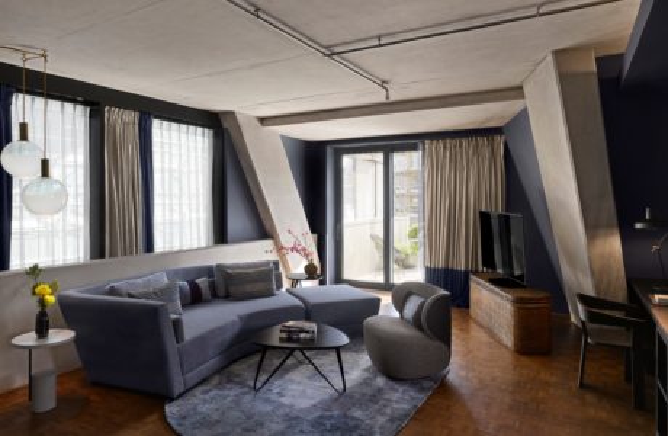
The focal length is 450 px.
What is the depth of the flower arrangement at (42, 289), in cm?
335.4
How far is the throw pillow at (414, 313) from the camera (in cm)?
402.3
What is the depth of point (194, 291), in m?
4.65
